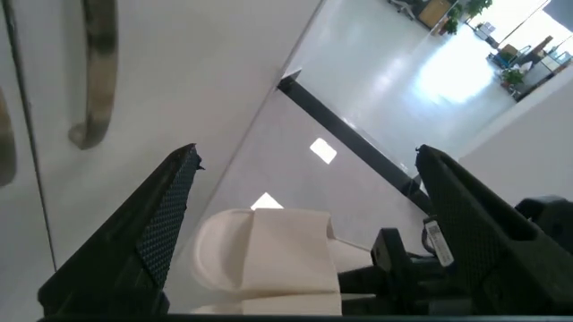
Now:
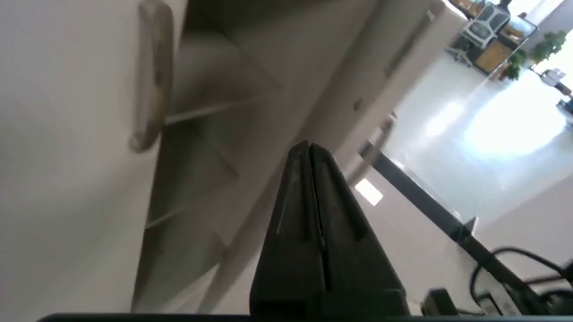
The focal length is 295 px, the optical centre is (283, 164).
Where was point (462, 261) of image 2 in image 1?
[411, 213]
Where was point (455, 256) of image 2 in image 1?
[404, 209]
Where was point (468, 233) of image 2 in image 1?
[417, 187]
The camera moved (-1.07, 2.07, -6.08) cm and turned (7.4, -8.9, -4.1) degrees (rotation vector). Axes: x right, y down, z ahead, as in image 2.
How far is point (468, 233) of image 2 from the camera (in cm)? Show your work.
In image 1: (417, 187)
Lens distortion: small
Corrected for the turn = (417, 187) rotated by (-7.4, 8.9, 4.1) degrees = (477, 242)
Parallax in x = 477 - 468 = 9 px, too small to triangulate
Estimated depth ≈ 137.3 cm
